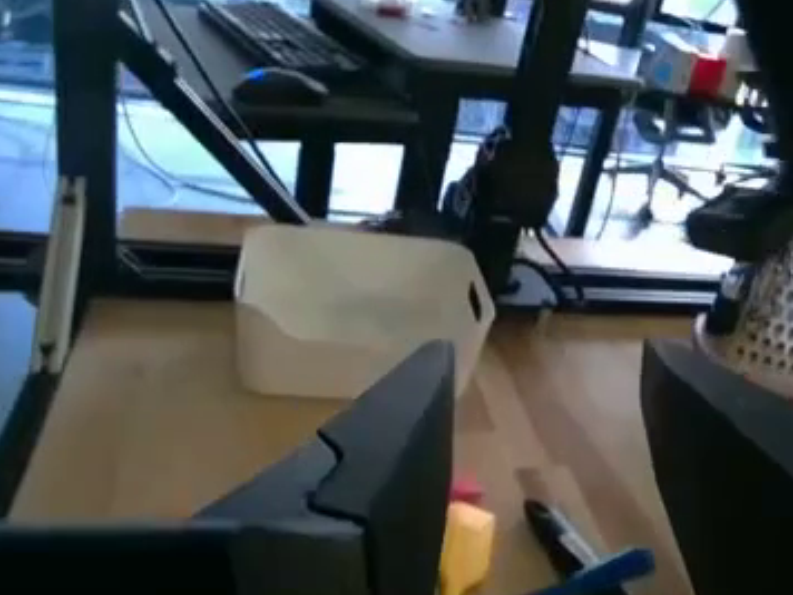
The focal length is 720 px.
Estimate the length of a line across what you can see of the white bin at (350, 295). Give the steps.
True span ≈ 19.2 cm
Edge pixels: (236, 308), (491, 321)
Span in pixels = √((491 - 236)² + (321 - 308)²) = 255 px
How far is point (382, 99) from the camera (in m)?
1.124
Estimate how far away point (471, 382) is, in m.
0.617
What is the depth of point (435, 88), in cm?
111.3
